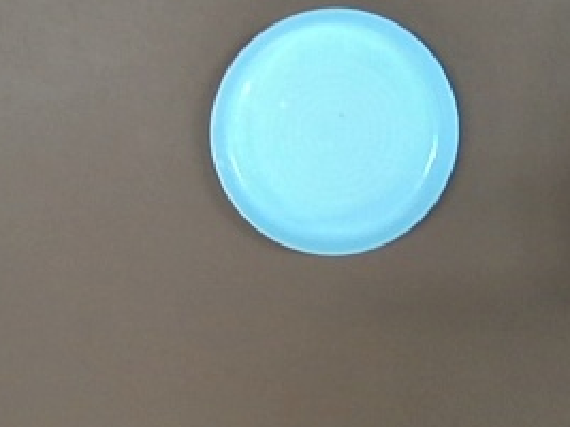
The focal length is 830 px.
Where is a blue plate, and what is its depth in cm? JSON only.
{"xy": [336, 131], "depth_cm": 63.5}
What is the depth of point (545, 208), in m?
0.638
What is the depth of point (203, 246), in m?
0.661
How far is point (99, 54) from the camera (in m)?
0.648
